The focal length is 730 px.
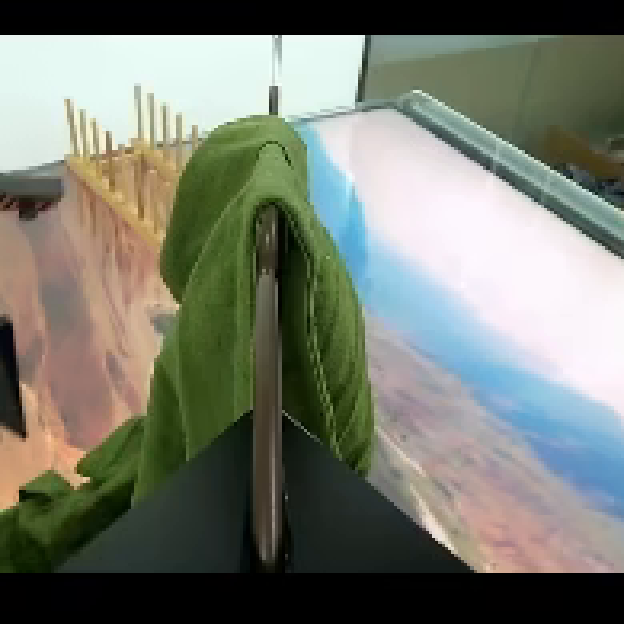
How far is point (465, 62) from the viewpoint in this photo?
2104 millimetres

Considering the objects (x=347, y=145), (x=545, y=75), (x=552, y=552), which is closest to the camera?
(x=552, y=552)

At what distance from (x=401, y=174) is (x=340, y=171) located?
9.2cm

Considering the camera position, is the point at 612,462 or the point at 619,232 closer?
the point at 612,462

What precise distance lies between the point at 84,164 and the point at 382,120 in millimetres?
519

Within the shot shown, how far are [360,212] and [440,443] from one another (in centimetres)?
42.0

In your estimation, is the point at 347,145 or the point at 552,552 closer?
the point at 552,552

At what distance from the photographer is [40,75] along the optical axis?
1000mm

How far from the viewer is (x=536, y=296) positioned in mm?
907

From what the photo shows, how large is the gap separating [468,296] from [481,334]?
72 millimetres

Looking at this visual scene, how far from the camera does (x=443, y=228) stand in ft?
3.32

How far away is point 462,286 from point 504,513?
0.34m

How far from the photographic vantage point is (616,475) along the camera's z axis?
69.1 centimetres

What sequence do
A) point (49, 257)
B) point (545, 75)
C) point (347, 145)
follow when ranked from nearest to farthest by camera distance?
point (49, 257) < point (347, 145) < point (545, 75)

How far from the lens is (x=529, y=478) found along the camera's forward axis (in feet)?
2.23

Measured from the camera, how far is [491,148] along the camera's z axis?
121.7cm

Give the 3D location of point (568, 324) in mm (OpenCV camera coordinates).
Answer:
(293, 15, 867)

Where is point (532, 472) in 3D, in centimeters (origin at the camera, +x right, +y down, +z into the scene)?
(20.2, 14.7, 68.5)

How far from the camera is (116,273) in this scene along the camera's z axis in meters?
0.85

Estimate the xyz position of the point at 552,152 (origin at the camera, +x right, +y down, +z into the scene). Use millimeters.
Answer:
(635, -424, 2028)

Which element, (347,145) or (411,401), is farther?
(347,145)

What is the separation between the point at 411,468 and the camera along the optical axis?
26.41 inches

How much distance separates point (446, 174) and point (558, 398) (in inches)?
18.86
